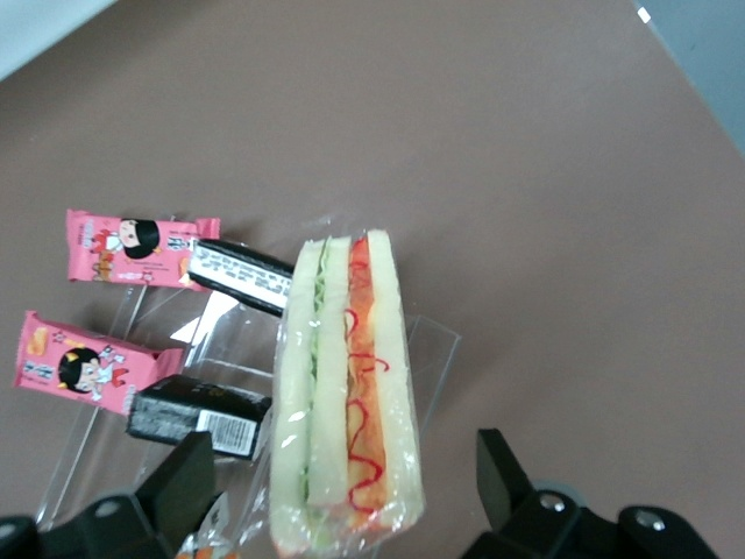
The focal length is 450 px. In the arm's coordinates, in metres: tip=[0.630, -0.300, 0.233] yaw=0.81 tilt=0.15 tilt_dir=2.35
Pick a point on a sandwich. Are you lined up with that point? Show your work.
Sandwich: at (343, 397)
Going straight down, the gripper lands at: (350, 429)
Error right in the image ≈ -0.003 m
Error up in the image ≈ 0.009 m
Image right, in the arm's axes = (cos(yaw), sin(yaw)) = (cos(0.81), sin(0.81)) = (0.689, 0.724)
Image up, in the arm's axes = (-sin(yaw), cos(yaw)) = (-0.724, 0.689)
Move = error right × image right + error up × image up = -0.003 × (0.689, 0.724) + 0.009 × (-0.724, 0.689) = (-0.009, 0.004) m
New position = tip + move = (0.630, -0.300) + (-0.009, 0.004) = (0.621, -0.296) m
Distance to move = √((-0.009)² + 0.004²) = 0.010 m
Lined up (within 0.02 m)? 0.010 < 0.02, so yes
